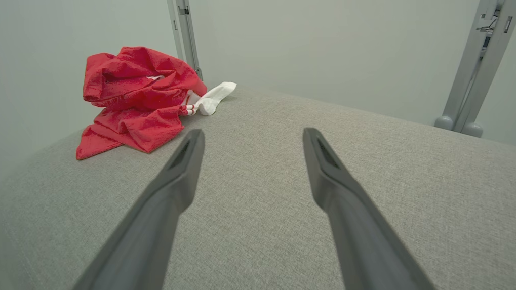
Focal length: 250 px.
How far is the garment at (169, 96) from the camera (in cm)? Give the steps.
Real span: about 24.5 cm
Edge pixels: (92, 104), (232, 91)
Apparent span = sqrt((232 - 92)^2 + (104 - 91)^2) = 141 px
Distance = focal length * real span / apparent span = 250 * 24.5 / 141 = 43.4 cm
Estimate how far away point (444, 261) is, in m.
0.202
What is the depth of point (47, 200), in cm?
32.4
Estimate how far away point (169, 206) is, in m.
0.074
